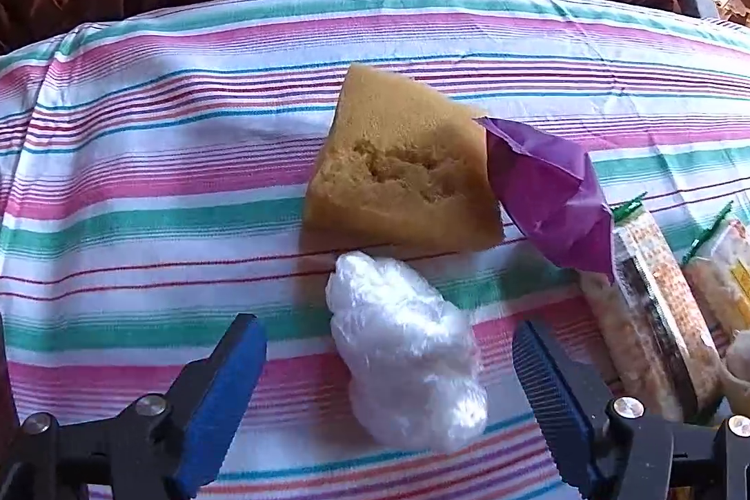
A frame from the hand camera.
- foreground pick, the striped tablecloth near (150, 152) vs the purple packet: the purple packet
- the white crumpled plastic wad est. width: 1.5 inches
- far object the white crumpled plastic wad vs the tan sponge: the tan sponge
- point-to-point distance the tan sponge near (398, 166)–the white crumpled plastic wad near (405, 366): 2.7 inches
